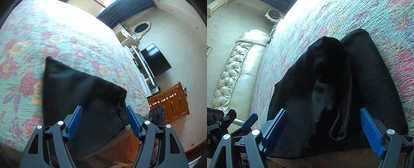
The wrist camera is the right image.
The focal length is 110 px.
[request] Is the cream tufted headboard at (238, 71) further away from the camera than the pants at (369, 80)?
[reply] Yes.
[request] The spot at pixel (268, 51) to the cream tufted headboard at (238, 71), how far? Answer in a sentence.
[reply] Measured point to point, the spot at pixel (268, 51) and the cream tufted headboard at (238, 71) are 53 cm apart.
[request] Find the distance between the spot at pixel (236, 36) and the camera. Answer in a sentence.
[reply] The z-distance from the camera to the spot at pixel (236, 36) is 181 cm.
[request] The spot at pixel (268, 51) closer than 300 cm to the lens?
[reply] Yes.
